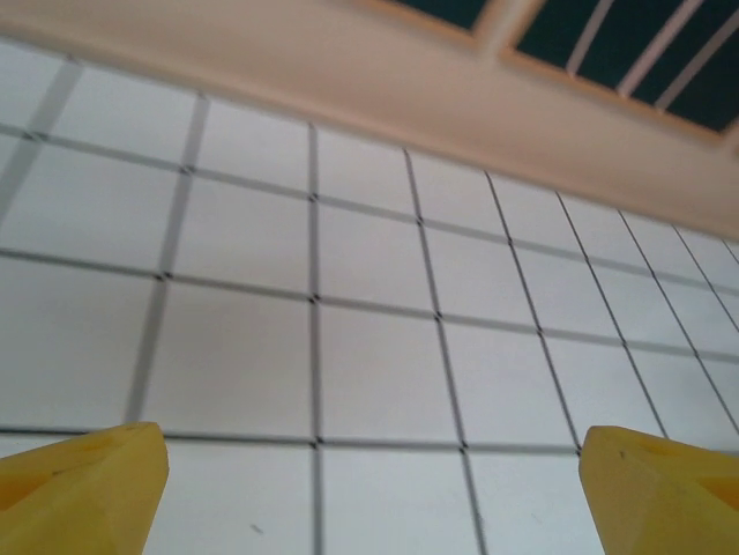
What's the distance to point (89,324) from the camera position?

About 0.256 m

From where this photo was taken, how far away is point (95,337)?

About 0.253 m

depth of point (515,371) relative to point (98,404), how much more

About 0.119 m

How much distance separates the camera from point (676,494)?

About 0.066 m

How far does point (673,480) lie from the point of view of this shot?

About 0.067 m

